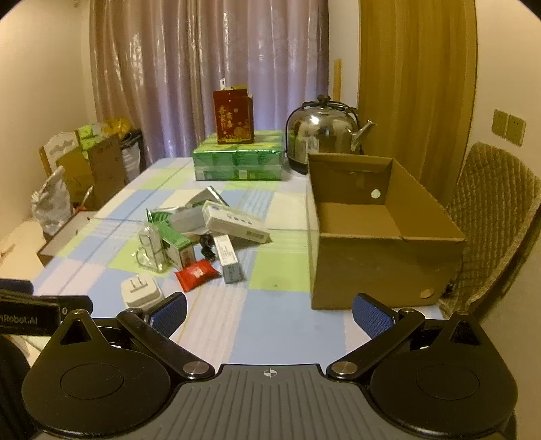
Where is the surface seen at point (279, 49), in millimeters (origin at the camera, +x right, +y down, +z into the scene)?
(64, -1166, 1294)

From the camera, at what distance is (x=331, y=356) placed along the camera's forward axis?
287mm

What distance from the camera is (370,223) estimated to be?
53.5cm

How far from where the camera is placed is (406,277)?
30.3 centimetres

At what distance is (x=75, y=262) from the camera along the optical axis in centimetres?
43.6

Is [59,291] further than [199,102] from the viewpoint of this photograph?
No

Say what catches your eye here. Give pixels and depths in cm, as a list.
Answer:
- box (379,244): 27.8 cm

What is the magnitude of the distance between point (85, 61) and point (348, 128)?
2142mm

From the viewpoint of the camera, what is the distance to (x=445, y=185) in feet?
2.857

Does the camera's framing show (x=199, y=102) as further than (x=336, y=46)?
Yes

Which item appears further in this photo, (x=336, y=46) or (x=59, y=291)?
(x=336, y=46)

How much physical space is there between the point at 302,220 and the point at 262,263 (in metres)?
0.160

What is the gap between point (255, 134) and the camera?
811 mm

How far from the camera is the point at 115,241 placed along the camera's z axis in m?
0.499

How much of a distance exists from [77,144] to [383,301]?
6.102 ft

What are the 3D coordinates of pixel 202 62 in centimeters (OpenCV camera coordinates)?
(-43.2, -111.0, 133.0)

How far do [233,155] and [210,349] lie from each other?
1.758ft

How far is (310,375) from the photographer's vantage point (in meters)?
0.056
